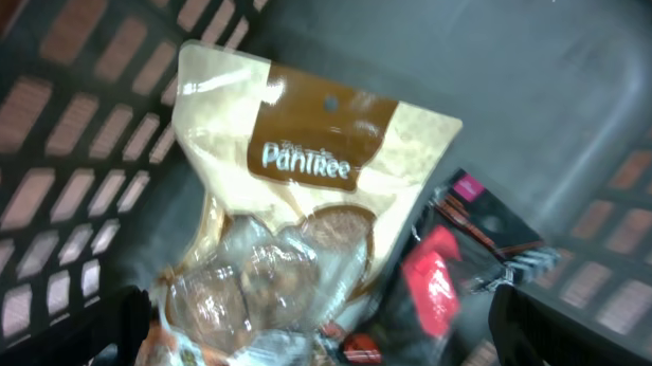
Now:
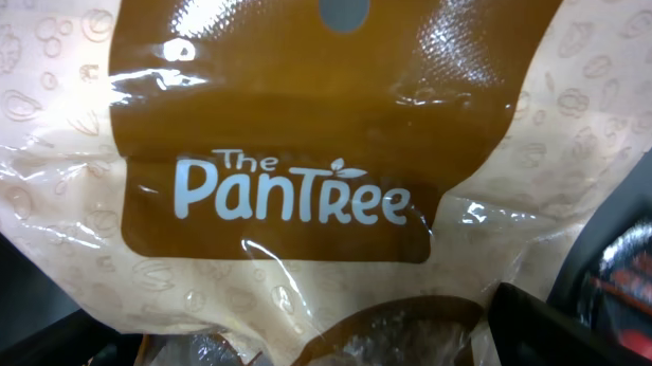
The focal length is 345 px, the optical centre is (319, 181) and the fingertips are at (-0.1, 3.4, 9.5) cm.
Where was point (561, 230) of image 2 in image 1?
[409, 186]
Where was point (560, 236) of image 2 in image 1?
[409, 189]
